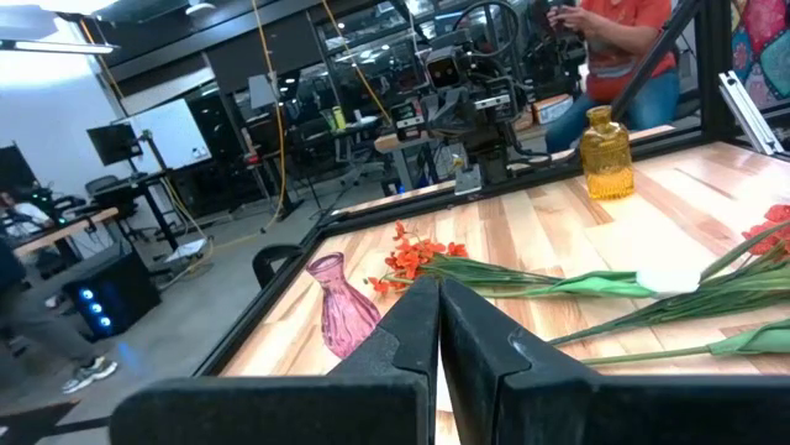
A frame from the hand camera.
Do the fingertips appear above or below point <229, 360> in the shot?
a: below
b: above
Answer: b
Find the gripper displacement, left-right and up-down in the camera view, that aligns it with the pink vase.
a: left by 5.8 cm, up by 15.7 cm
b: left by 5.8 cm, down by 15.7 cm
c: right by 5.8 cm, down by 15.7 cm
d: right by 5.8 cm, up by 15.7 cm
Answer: b
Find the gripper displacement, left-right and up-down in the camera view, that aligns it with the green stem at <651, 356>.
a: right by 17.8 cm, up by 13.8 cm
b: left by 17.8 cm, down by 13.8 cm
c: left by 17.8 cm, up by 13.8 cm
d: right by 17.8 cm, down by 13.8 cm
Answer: d
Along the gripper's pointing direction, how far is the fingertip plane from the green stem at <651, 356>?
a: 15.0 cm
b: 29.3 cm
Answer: a
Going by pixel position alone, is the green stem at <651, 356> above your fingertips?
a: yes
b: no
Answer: b
